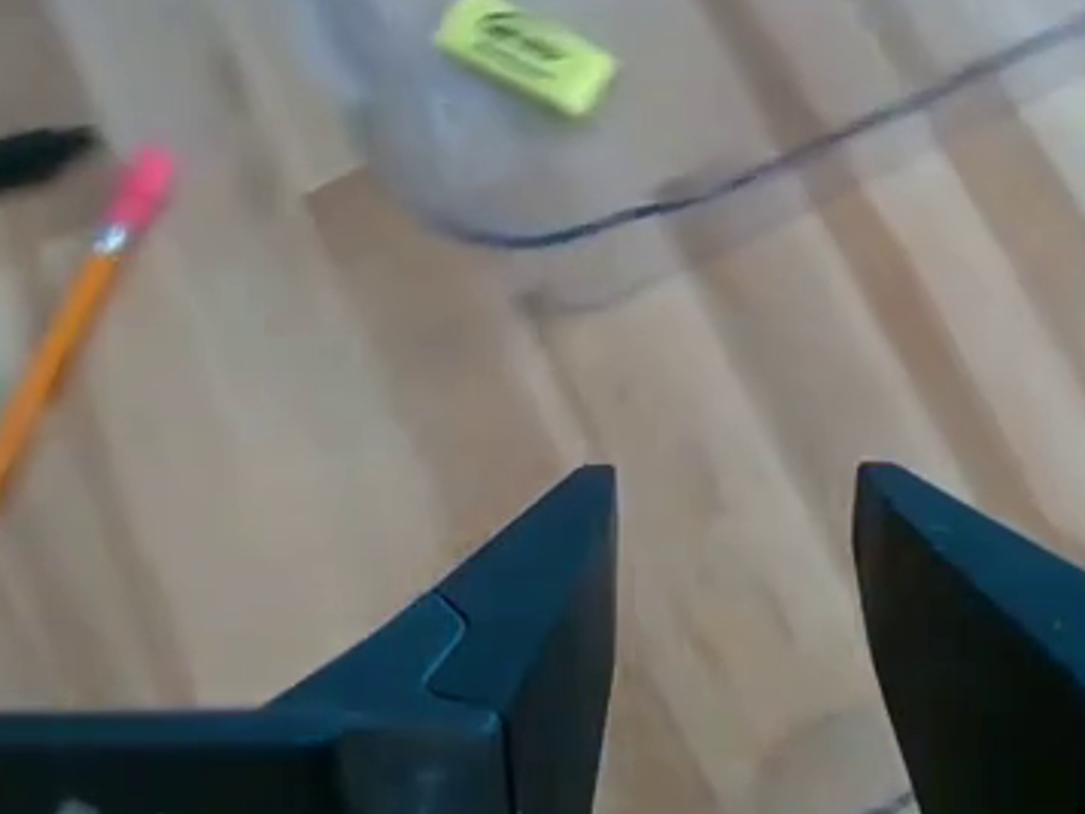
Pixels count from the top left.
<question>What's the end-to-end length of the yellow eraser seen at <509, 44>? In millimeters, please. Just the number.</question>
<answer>55</answer>
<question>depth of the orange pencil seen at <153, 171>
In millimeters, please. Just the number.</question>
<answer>283</answer>
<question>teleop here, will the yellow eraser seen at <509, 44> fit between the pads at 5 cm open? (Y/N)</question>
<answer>Y.</answer>
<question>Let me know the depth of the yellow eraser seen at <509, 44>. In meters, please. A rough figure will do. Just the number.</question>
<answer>0.30</answer>
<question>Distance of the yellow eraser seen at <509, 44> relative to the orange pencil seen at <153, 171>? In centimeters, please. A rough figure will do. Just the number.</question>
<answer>11</answer>
